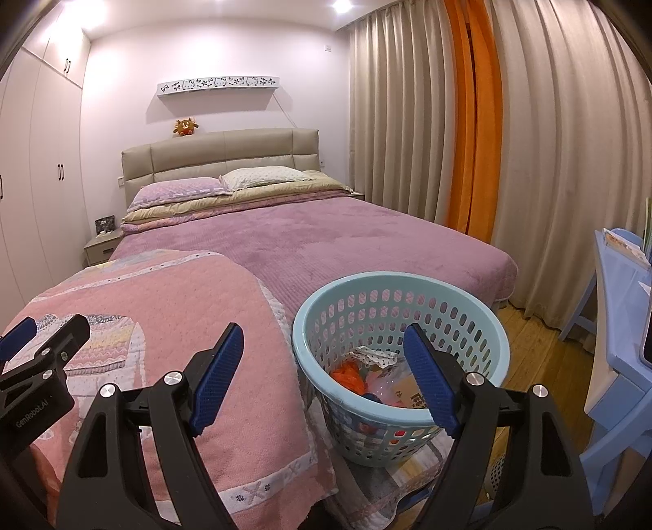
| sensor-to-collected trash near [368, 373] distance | 14.8 inches |
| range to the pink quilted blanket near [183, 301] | 11.2 inches |
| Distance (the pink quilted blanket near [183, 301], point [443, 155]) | 74.9 inches |
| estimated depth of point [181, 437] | 1.8 inches |
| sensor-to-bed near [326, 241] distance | 39.8 inches |
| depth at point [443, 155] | 63.2 inches |
